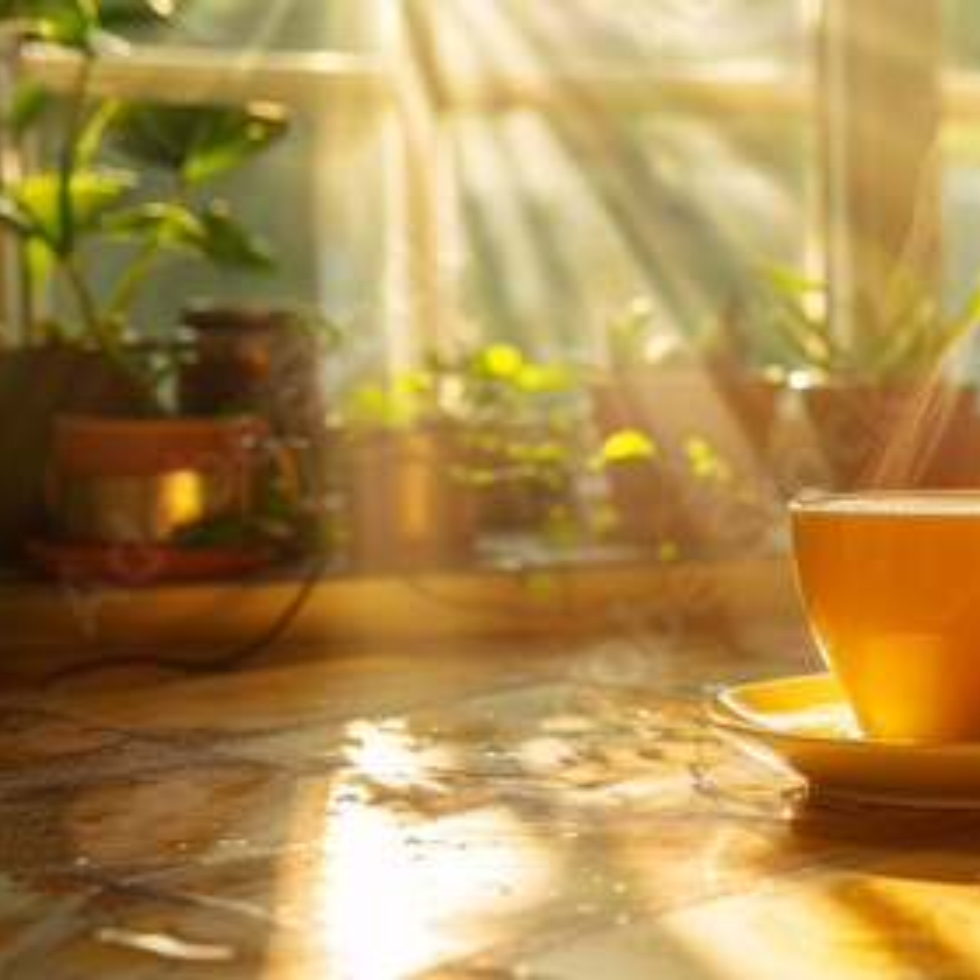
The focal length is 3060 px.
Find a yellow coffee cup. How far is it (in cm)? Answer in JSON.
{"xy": [978, 603], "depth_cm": 96.6}
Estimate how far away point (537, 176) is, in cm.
177.2
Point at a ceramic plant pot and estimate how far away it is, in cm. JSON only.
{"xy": [152, 498], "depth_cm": 137.5}
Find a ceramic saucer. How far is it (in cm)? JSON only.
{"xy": [957, 768], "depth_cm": 94.0}
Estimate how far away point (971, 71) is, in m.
1.873
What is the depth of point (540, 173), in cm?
177.4
